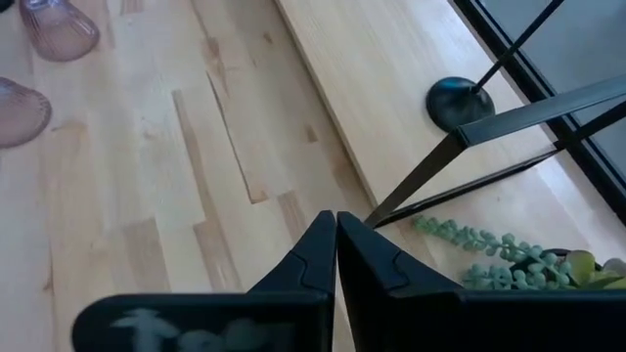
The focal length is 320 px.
**Question:** Can you tell me which is farther away, the point at (488, 190) or the point at (362, 234)?
**Answer:** The point at (488, 190)

**Question:** Estimate depth: the point at (212, 235).
**Answer:** 11.5 inches

**Question:** What's the distance from my viewpoint to the point at (193, 164)?
**Answer:** 12.5 inches

**Question:** Okay, the point at (235, 284) versus the point at (144, 148): which one's closer to the camera?
**Answer:** The point at (235, 284)

**Question:** The point at (235, 284) is how far from the point at (212, 235)?
**Answer:** 1.9 inches

**Question:** Could you estimate how far the point at (45, 280) is from the camera?
**Answer:** 10.4 inches

**Question:** How far does the point at (45, 280) sit from the point at (488, 190)?
**Answer:** 16.8 inches

**Question:** How far are the point at (362, 234) and the point at (144, 148) from each other?
**Answer:** 11.8 inches

